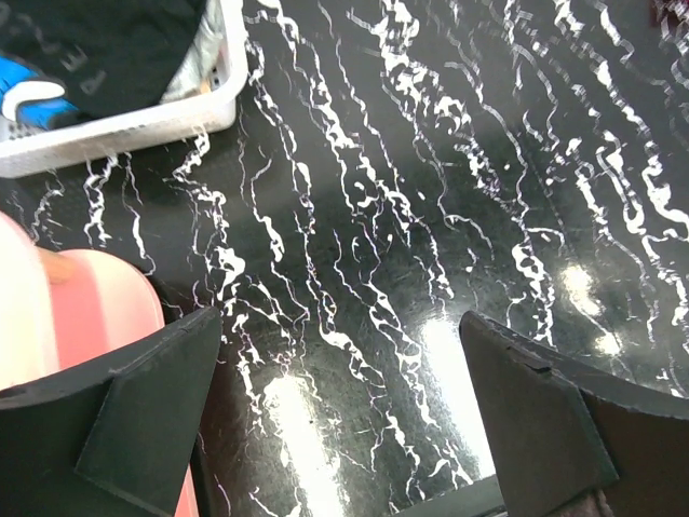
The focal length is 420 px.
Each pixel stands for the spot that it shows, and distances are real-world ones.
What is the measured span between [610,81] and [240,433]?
570 mm

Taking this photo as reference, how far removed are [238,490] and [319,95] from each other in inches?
17.14

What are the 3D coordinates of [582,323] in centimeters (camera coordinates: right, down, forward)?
(24.6, 6.7, 43.1)

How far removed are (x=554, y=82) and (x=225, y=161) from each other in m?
0.394

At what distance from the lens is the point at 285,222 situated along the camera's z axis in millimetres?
464

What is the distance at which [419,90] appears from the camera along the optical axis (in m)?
0.493

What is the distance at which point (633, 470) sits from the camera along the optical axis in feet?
0.203

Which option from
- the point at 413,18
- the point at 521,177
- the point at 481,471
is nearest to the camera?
the point at 481,471

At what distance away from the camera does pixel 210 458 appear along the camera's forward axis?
41.5cm

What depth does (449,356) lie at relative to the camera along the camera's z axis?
0.428 meters

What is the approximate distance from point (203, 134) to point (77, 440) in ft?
1.543

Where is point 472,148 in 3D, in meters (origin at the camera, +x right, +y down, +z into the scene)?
(0.145, -0.125, 0.476)

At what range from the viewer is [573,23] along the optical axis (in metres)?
0.506

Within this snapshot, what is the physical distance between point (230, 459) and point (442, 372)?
22.8cm

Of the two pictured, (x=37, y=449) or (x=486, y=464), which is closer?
(x=37, y=449)

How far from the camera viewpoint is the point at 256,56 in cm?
51.0

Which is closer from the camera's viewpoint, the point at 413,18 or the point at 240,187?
the point at 240,187

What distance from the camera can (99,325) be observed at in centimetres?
41.9

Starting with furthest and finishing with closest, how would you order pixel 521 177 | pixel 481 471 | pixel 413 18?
pixel 413 18, pixel 521 177, pixel 481 471

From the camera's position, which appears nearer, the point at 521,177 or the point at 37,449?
the point at 37,449

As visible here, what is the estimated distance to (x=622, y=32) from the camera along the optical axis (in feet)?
1.644

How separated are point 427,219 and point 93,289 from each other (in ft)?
1.165

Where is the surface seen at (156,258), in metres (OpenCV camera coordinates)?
(-0.206, 0.000, 0.460)
